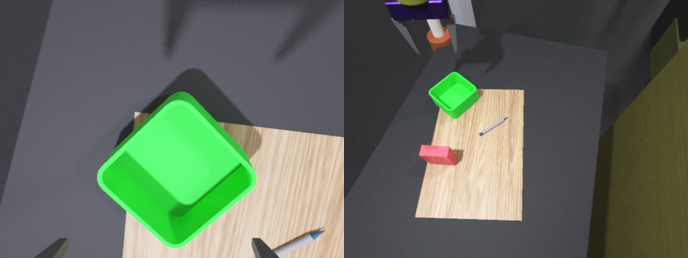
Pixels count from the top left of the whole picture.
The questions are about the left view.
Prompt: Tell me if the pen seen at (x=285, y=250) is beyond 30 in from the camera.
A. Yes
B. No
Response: B

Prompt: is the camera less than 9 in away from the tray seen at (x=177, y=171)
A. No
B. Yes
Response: A

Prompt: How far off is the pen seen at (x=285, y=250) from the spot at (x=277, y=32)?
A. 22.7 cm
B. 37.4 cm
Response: A

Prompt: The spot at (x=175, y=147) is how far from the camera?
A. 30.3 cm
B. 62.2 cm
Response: A

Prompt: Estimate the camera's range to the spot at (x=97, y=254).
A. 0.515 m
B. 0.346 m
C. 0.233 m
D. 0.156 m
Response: B

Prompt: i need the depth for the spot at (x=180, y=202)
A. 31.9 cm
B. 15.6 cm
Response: A

